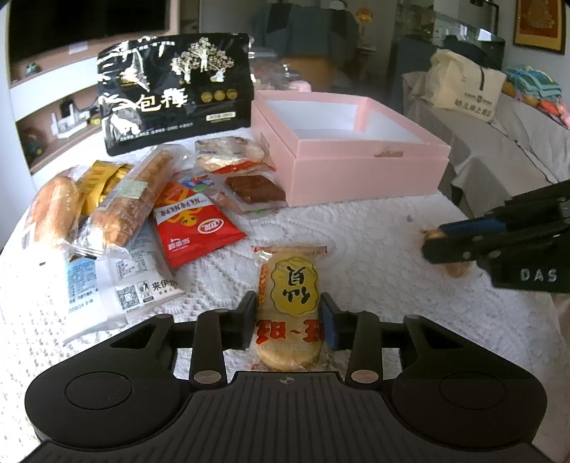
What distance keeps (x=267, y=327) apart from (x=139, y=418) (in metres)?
0.091

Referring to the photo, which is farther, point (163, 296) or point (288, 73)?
point (288, 73)

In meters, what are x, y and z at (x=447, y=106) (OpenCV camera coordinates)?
(1.002, -0.796, 1.282)

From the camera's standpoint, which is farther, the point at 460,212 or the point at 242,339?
the point at 460,212

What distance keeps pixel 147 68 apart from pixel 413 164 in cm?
37.0

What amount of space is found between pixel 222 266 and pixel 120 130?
0.274m

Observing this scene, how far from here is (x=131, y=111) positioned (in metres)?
0.297

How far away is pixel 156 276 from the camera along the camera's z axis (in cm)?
15.9

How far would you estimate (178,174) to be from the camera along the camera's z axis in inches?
10.59

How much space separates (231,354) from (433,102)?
1766 millimetres

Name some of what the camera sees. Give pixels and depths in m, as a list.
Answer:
- white table cover (356, 228): 0.235 m
- rice cracker pack (289, 306): 0.135 m

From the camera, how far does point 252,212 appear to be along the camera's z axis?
228mm

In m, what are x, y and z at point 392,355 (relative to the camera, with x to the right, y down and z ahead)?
(0.064, 0.072, 0.139)

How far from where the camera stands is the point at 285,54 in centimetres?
146.6

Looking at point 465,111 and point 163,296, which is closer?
point 163,296

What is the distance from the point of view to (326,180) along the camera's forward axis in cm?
24.1

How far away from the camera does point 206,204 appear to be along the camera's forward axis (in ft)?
0.752

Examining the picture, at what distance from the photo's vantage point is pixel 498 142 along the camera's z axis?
95.5cm
